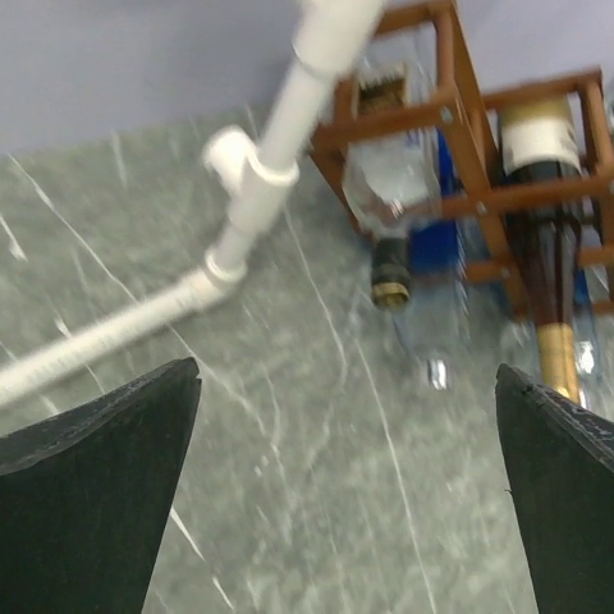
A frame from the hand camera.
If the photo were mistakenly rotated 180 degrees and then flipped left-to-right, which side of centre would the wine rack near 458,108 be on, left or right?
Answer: right
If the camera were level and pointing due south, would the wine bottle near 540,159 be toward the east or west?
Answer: west
